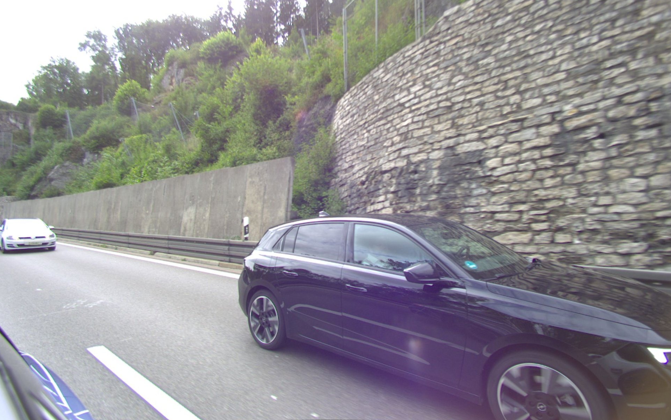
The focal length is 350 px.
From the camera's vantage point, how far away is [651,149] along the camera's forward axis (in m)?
4.88

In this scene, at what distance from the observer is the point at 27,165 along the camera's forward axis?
63.2 m

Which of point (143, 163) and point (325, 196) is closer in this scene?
point (325, 196)

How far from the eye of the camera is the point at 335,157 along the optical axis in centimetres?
1086

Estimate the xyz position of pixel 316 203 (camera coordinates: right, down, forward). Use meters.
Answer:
(-0.57, -0.21, 10.66)

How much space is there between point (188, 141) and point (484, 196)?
33598mm

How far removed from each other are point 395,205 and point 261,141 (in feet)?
33.4

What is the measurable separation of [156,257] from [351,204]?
8.14m

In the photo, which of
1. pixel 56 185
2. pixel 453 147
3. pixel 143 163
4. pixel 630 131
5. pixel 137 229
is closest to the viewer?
pixel 630 131

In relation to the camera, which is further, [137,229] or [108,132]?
[108,132]

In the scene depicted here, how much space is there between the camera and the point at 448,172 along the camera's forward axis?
6741mm

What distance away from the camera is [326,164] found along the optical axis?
1095 centimetres

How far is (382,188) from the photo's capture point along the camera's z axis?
786cm

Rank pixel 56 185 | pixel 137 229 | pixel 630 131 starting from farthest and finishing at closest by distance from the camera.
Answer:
pixel 56 185 > pixel 137 229 > pixel 630 131

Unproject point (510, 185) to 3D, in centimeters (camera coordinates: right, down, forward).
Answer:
(296, -39, 596)

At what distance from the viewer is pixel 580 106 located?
5496 millimetres

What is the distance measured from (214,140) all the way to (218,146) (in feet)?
8.99

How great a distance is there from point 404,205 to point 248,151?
999 centimetres

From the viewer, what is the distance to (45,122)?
69653 mm

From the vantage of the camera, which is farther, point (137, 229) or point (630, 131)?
point (137, 229)

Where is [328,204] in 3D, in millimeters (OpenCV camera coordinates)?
(-207, -152, 10645)

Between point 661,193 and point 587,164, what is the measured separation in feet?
3.05

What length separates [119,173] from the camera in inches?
1151
